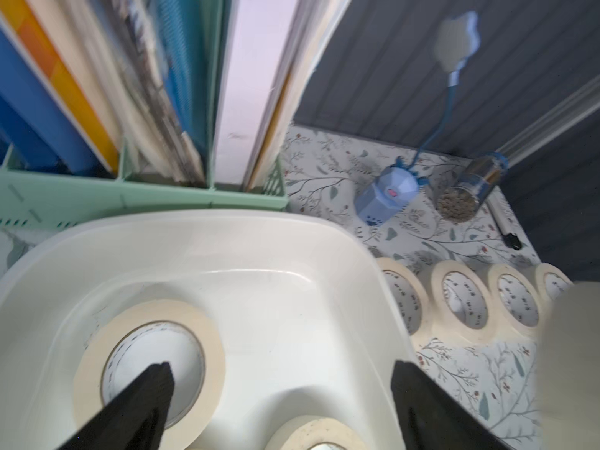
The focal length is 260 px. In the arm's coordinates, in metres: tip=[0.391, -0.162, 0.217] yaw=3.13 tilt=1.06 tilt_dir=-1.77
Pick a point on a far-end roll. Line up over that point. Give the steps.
Far-end roll: at (150, 312)
Going straight down, the gripper lands at: (219, 392)
Offset right in the picture: about -0.070 m
Offset up in the picture: about 0.058 m
Picture right, in the arm's axes = (cos(yaw), sin(yaw)) = (cos(3.13), sin(3.13)) = (-1.000, 0.012)
Picture up, in the arm's axes = (-sin(yaw), cos(yaw)) = (-0.012, -1.000)
Move = offset right * picture right + offset up * picture up = -0.070 * (-1.000, 0.012) + 0.058 * (-0.012, -1.000) = (0.069, -0.059) m
Goal = tip + move = (0.391, -0.162) + (0.069, -0.059) = (0.460, -0.221) m
Length of the move = sqrt(0.069^2 + (-0.059)^2) = 0.091 m
Lined up before the move (within 0.02 m)? 0.091 >= 0.02, so no
